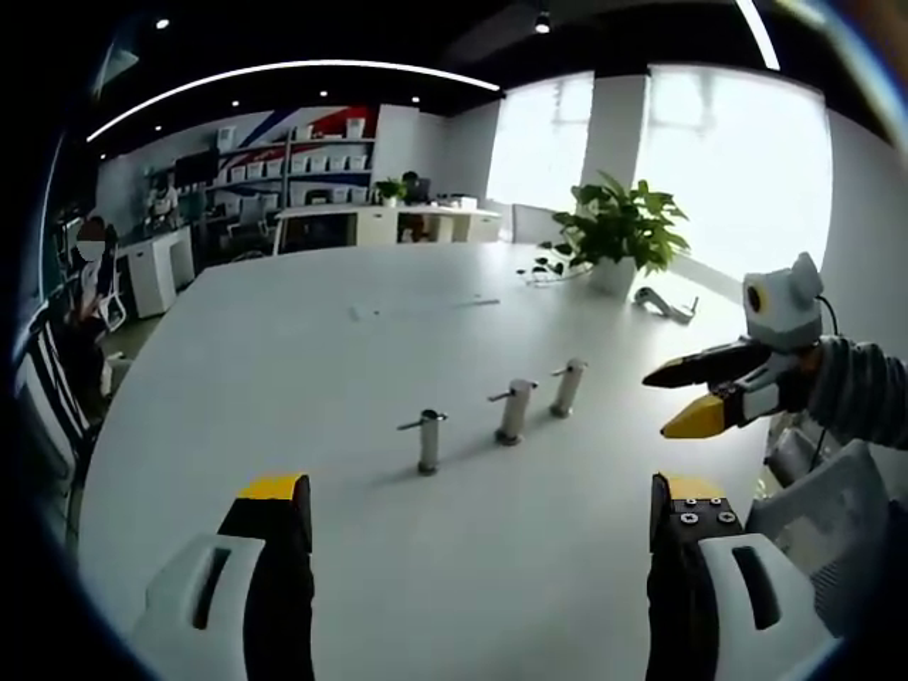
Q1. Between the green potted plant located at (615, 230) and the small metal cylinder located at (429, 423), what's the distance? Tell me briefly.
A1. Roughly 75 centimeters.

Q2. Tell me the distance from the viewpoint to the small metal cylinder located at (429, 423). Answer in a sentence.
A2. Its depth is about 21 centimeters.

